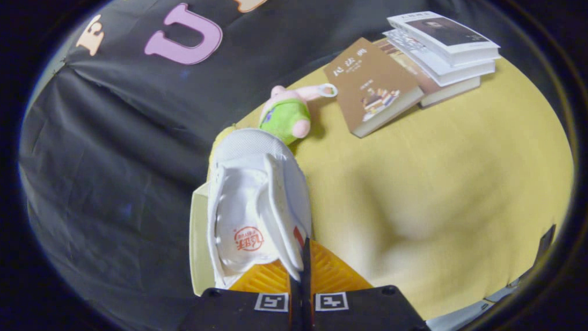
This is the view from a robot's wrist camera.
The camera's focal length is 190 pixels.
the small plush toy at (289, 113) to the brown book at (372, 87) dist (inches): 7
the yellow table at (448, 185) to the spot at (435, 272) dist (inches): 6
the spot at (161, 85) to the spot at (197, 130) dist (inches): 14
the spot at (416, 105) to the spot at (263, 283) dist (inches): 15
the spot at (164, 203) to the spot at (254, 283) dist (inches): 33
